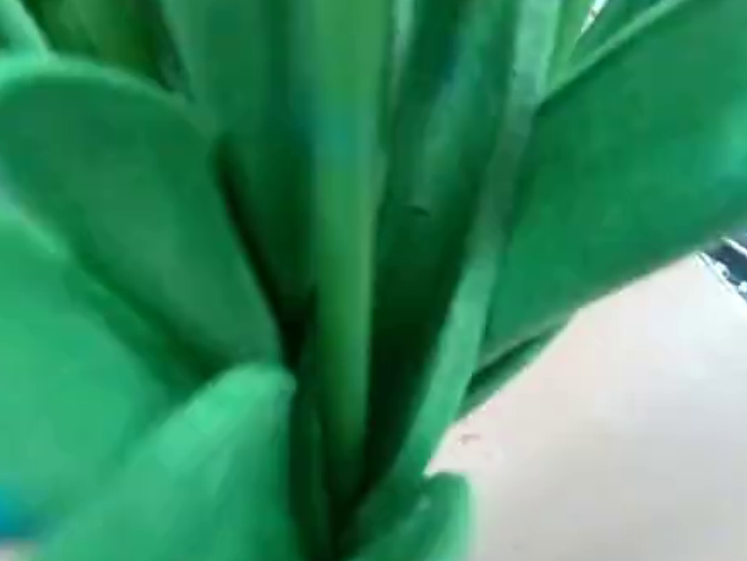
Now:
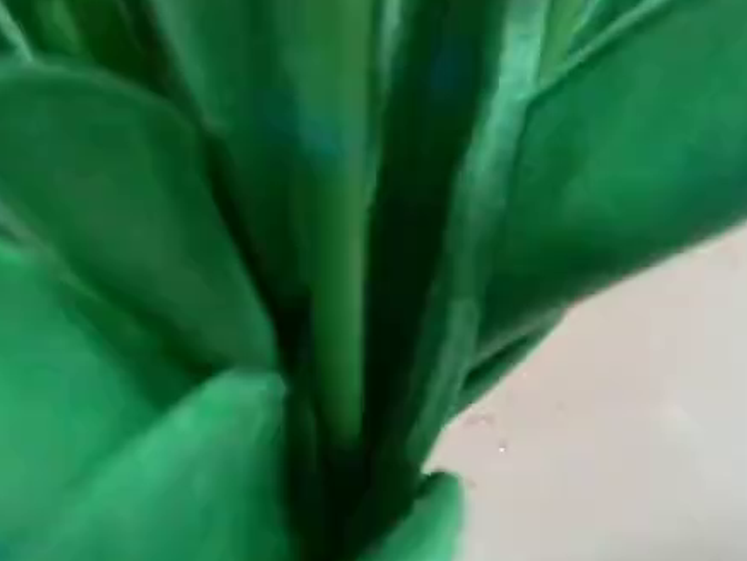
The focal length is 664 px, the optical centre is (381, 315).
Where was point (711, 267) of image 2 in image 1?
[631, 290]
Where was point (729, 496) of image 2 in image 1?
[647, 475]
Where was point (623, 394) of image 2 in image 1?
[571, 404]
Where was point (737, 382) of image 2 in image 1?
[651, 386]
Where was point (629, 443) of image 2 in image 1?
[578, 443]
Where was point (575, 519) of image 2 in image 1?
[545, 504]
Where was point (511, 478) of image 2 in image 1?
[499, 479]
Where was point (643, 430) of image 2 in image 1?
[587, 431]
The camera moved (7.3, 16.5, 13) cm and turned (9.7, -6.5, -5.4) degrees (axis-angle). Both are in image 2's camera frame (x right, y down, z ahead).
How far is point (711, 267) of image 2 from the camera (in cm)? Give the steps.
Match in image 1: (631, 290)
Lens distortion: small
With the camera's turn undone = (631, 290) rotated by (-9.7, 6.5, 5.4) degrees = (721, 434)
Shift in y = 434 - 267 = 167 px
Pixels from centre = 434 - 315 = 119 px
Depth = (focal length × move down - pixels from centre × move ahead) / shift = (664 × 16.5 - 119 × 13) / 167 = (10956 - 1547) / 167 = 9409 / 167 = 56.3 cm
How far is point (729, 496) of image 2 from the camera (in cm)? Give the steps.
Match in image 1: (647, 475)
Lens distortion: small
With the camera's turn undone = (647, 475) rotated by (-9.7, 6.5, 5.4) degrees = (735, 645)
Shift in y = 645 - 496 = 149 px
Pixels from centre = 645 - 315 = 330 px
Depth = (focal length × move down - pixels from centre × move ahead) / shift = (664 × 16.5 - 330 × 13) / 149 = (10956 - 4290) / 149 = 6666 / 149 = 44.7 cm
